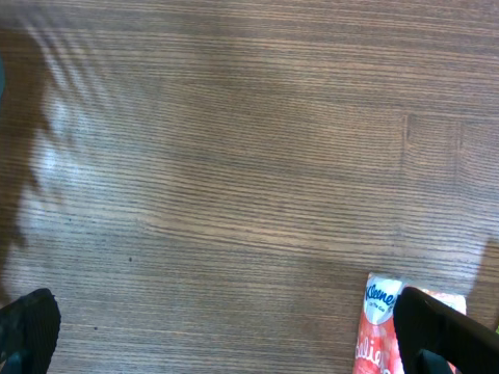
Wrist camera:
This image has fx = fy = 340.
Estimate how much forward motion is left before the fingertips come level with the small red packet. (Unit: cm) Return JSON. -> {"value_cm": 4.9}
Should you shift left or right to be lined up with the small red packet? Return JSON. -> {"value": "right"}
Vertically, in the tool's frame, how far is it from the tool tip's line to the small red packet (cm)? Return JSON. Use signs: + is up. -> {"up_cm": -8.1}
